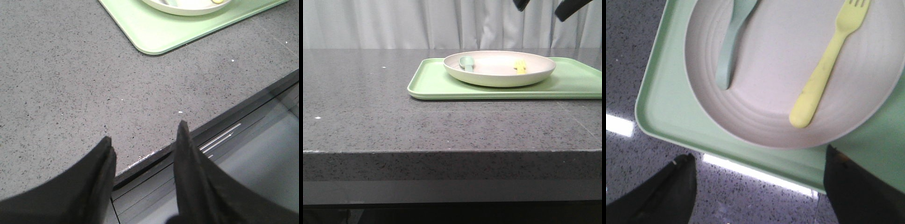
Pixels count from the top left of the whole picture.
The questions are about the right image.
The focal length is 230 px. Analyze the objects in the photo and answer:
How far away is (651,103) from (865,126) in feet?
0.83

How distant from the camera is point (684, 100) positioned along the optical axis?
28.8cm

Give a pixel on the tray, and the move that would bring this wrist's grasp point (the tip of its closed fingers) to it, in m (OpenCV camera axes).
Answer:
(667, 107), offset (-0.113, -0.031, 0.176)

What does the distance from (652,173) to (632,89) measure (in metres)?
0.12

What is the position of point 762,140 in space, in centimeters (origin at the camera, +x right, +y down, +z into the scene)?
(0.8, 3.4, 22.8)

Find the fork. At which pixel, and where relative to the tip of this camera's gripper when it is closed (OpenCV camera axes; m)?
(826, 70), offset (0.071, -0.069, 0.120)

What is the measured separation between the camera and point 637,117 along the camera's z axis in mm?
289

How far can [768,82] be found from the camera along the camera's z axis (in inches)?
10.26

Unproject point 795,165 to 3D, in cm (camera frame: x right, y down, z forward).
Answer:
(4.3, 6.1, 24.1)

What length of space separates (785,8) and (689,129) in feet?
0.60

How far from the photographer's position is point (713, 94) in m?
0.26

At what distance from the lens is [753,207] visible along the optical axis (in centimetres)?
25.1

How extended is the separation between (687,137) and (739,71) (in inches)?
3.97

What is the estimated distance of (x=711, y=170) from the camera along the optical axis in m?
0.27

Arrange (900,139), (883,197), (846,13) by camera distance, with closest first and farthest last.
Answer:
1. (883,197)
2. (900,139)
3. (846,13)

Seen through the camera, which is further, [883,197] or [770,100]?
[770,100]

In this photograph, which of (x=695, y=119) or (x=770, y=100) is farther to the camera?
(x=695, y=119)

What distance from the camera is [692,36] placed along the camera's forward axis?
0.878 feet

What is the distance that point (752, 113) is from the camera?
0.851 ft

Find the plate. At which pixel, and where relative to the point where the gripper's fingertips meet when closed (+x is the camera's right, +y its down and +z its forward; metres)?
[792, 79], offset (0.040, -0.062, 0.138)
